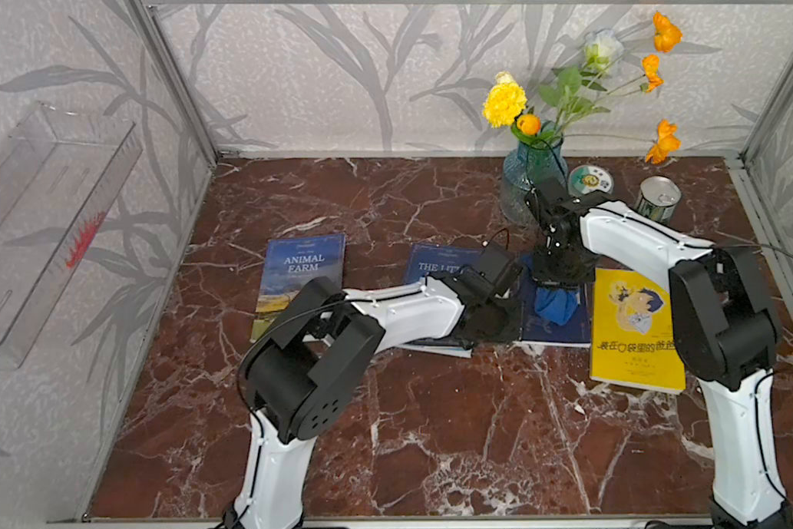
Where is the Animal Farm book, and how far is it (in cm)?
(297, 259), 104.9 cm
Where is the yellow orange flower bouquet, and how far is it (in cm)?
(569, 91), 94.6 cm
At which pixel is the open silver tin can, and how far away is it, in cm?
(659, 192), 109.4 cm
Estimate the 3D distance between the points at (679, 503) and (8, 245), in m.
0.970
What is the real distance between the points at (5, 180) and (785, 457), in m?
1.158
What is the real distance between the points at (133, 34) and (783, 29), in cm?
117.4
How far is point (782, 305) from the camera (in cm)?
100.8
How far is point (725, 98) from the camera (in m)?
1.174
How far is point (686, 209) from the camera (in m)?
1.141
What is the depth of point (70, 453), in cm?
83.2
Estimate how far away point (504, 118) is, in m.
0.893
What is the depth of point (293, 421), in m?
0.507
